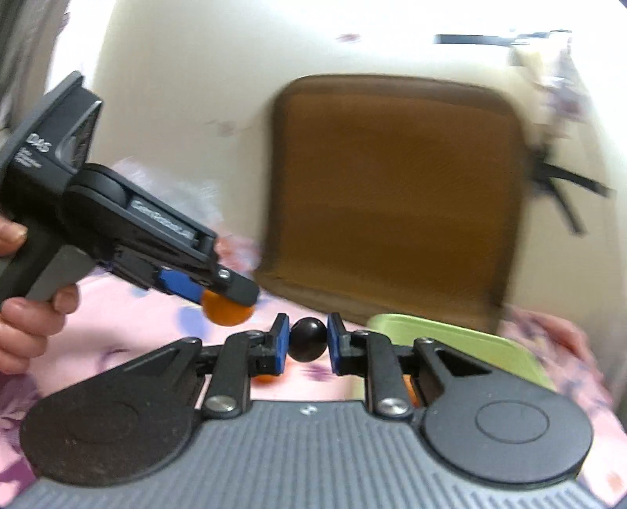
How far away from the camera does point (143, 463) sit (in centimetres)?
3.4

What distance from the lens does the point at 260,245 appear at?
1.610 ft

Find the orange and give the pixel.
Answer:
(225,311)

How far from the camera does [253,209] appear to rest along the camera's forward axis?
489 mm

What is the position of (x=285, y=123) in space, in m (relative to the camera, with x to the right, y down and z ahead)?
(-0.032, -0.193, 0.418)

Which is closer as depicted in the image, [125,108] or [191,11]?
[191,11]

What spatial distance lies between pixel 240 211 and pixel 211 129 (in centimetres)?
16.5

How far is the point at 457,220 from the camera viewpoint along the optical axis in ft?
1.151

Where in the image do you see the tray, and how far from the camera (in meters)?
(450, 333), 0.262 meters

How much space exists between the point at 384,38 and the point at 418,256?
12.88 inches

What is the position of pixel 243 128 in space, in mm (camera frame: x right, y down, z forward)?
(-107, -206, 461)

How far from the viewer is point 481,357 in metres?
0.249

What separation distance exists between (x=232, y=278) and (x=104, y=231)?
81 mm

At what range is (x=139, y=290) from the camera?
0.314 m

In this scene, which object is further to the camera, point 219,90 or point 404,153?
point 219,90

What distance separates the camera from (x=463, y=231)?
1.151ft

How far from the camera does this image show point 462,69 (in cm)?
31.1

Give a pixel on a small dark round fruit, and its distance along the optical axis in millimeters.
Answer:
(308,340), 129 millimeters

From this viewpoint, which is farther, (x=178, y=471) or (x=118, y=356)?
(x=118, y=356)

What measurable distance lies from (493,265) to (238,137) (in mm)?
450
